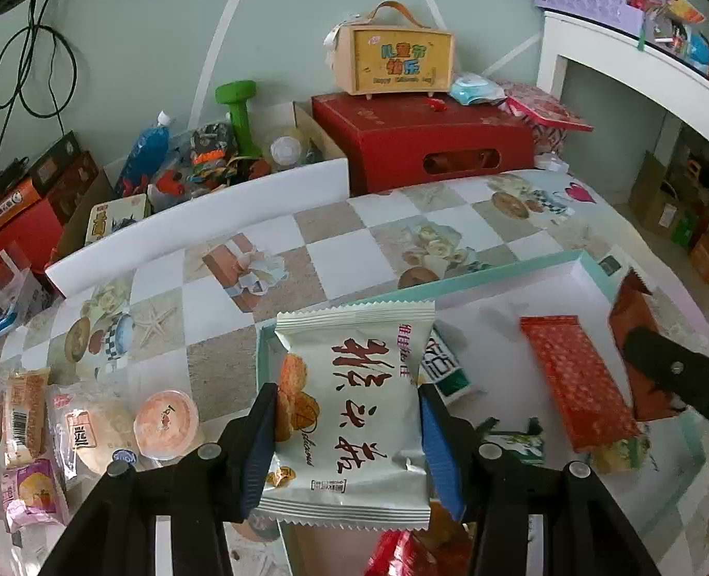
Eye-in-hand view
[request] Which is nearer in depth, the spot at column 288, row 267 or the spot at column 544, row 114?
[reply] spot at column 288, row 267
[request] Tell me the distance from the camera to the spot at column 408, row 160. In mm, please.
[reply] 410
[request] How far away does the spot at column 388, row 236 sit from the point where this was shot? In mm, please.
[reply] 294
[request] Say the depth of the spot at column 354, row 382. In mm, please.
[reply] 102
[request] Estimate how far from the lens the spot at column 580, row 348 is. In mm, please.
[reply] 182
